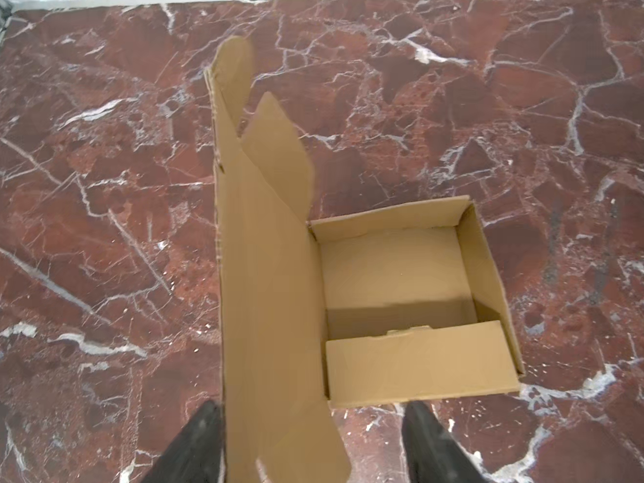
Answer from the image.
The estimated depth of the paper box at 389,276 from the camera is 13.8 inches.
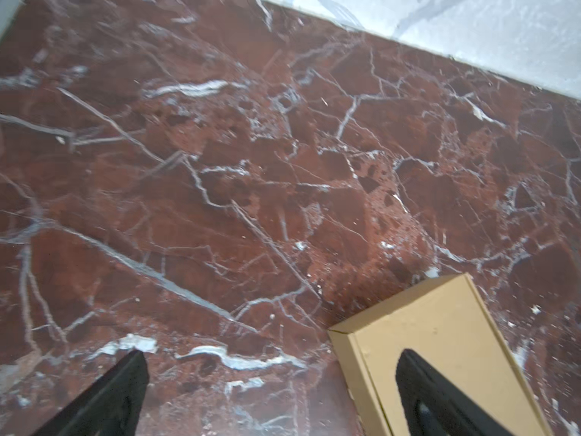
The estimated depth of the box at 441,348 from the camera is 9.9 inches.
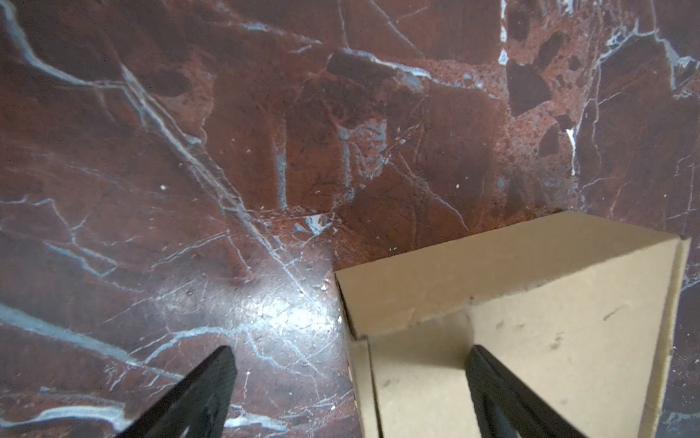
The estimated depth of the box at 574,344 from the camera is 4.2 inches.
